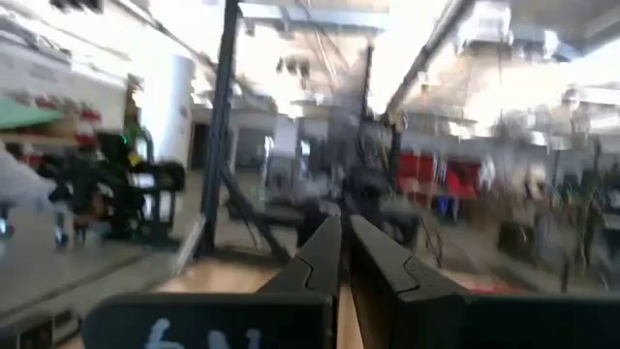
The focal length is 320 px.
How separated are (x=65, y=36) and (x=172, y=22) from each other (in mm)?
1154

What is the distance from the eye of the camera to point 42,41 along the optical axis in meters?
3.153

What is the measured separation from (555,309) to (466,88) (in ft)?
14.015

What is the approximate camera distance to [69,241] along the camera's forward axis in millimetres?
767

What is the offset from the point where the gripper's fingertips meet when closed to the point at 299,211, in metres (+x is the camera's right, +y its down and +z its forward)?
(-0.068, 0.129, 1.167)

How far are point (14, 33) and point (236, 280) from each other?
3924 millimetres

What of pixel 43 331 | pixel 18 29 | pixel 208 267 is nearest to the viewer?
pixel 43 331

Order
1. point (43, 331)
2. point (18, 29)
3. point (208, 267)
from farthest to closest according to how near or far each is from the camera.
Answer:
point (18, 29) > point (208, 267) > point (43, 331)

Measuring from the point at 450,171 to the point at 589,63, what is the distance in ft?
6.048

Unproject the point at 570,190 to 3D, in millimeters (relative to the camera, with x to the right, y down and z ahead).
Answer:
(2943, 173, 3562)

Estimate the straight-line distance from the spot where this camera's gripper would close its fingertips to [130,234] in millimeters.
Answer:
904

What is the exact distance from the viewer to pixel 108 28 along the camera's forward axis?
329.9 centimetres

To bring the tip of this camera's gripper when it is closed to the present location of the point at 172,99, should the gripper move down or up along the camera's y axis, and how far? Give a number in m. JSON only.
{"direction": "up", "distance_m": 0.861}

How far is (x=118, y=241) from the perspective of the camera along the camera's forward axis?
85.2 cm

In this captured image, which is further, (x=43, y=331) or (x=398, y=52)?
(x=398, y=52)

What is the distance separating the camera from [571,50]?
3.215 meters

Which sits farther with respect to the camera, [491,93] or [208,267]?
[491,93]

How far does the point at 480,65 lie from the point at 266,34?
2552 millimetres

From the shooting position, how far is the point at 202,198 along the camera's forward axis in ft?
2.600

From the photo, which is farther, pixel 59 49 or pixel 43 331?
pixel 59 49

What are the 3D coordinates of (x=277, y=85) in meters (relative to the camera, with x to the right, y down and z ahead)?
(-0.452, -1.111, 3.881)

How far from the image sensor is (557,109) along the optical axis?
3.654 meters

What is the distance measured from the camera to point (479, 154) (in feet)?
12.971

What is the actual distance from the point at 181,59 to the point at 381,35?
2228 millimetres

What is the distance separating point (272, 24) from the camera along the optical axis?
11.882 feet

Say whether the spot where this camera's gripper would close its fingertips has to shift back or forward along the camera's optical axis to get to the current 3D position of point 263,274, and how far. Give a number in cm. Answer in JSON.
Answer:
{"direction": "forward", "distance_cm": 64.4}

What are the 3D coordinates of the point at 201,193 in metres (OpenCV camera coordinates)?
(-0.284, 0.045, 0.793)
